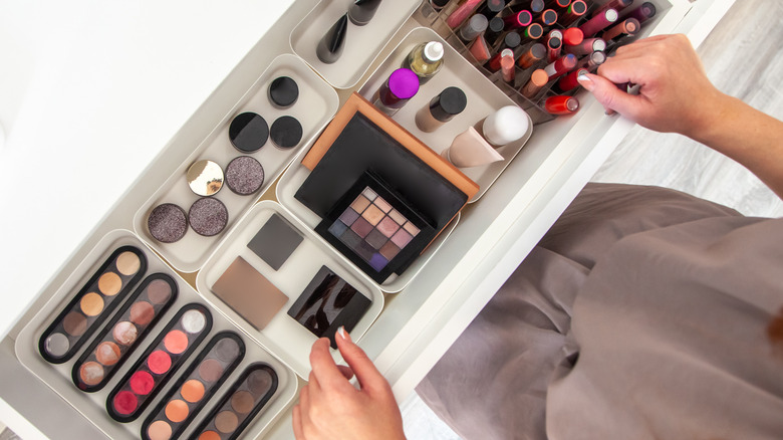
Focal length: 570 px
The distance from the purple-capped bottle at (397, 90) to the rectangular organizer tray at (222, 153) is 191 mm.
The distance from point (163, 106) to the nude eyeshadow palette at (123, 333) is 226 mm.
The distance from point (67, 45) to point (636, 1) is 523 mm.
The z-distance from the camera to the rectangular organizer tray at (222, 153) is 579 mm.
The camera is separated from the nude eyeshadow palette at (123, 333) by 553 mm.
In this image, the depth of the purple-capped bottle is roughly 535 mm.
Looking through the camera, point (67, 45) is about 500 mm away.
